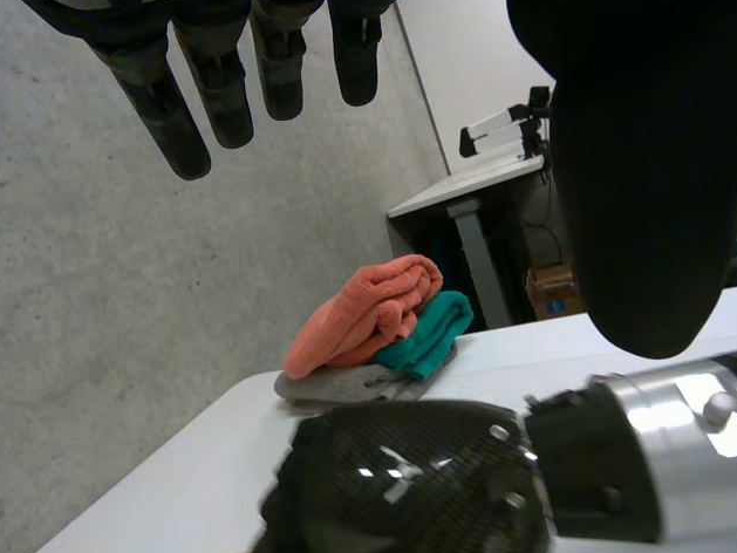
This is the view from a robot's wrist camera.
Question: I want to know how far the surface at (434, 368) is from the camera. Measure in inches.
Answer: 23

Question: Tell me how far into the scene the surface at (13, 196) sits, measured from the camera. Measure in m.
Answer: 0.63

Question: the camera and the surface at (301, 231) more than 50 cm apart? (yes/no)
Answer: Yes.

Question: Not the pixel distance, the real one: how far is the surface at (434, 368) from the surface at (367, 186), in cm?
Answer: 117

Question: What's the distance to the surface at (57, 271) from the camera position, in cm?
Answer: 66

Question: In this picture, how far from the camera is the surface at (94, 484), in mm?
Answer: 635

